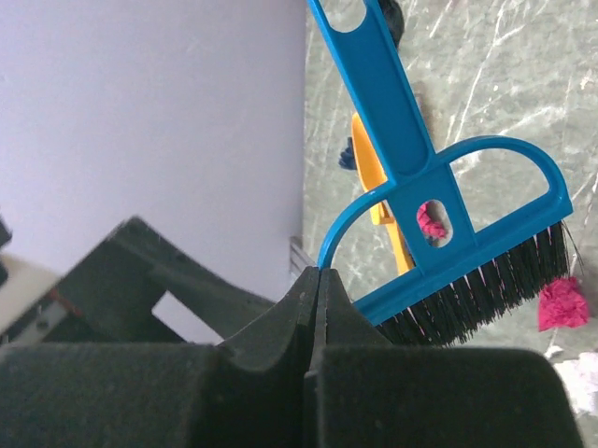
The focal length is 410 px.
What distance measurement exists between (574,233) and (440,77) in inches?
7.66

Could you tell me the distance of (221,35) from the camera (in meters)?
0.645

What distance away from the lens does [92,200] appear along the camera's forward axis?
658 mm

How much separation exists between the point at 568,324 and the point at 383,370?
0.299 meters

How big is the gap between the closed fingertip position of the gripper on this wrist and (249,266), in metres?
0.663

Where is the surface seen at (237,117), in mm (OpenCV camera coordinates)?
(-102, -181, 695)

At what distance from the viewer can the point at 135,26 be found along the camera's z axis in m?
0.601

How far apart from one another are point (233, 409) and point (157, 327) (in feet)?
0.750

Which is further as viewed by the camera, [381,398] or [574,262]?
[574,262]

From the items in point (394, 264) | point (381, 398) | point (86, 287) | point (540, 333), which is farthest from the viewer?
point (394, 264)

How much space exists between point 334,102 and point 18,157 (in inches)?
17.85

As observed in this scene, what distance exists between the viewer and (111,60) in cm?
60.4

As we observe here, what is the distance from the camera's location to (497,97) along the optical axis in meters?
0.324

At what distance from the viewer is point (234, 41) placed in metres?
0.654

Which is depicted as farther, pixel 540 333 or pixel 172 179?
pixel 172 179

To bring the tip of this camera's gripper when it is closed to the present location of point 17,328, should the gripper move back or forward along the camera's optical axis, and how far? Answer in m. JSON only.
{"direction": "forward", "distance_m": 0.074}

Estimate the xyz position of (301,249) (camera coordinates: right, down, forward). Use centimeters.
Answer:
(0.6, 5.0, 79.6)

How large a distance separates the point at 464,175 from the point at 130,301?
29.8cm

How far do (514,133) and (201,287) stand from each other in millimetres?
266

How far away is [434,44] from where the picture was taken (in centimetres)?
38.6

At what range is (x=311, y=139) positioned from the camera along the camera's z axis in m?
0.683

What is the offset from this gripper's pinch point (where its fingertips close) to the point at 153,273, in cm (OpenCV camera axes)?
(-9.5, 1.2, 10.4)

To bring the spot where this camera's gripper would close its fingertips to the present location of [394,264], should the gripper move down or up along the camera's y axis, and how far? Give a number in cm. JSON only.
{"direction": "down", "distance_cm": 3.3}

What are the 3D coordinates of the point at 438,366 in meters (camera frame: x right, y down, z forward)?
(0.011, 0.012, 0.032)

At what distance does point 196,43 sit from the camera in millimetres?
635

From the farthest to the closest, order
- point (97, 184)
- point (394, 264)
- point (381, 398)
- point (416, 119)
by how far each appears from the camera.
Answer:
point (97, 184) → point (394, 264) → point (416, 119) → point (381, 398)
